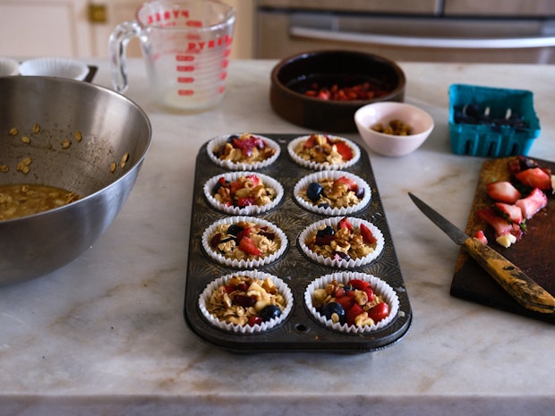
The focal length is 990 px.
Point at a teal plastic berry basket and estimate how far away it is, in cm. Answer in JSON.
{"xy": [491, 121], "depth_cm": 108.6}
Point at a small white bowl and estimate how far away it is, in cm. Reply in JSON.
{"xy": [385, 118], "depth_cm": 111.3}
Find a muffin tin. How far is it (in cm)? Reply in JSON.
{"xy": [291, 266], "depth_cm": 87.9}
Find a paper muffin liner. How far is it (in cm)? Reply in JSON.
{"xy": [246, 327], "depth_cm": 80.7}
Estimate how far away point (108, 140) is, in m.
0.957
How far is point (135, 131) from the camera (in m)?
0.923
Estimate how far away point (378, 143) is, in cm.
106.9
